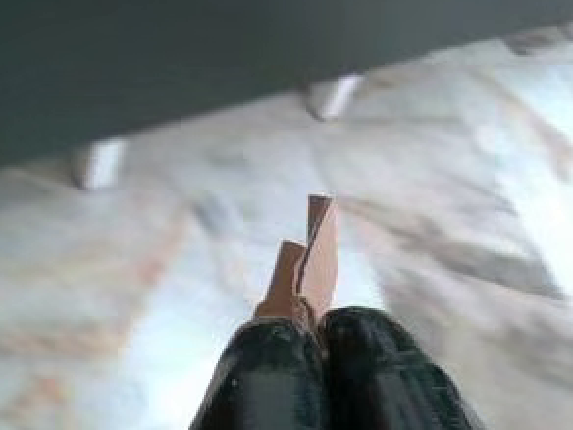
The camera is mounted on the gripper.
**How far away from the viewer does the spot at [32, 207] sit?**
92.4 centimetres.

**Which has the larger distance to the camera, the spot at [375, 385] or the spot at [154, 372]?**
The spot at [154, 372].

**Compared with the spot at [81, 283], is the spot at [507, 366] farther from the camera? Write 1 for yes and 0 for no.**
1

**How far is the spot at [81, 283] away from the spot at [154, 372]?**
13.1 centimetres.

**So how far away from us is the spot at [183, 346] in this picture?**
89.3 centimetres.

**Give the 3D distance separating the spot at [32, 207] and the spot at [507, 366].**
63.5 centimetres.

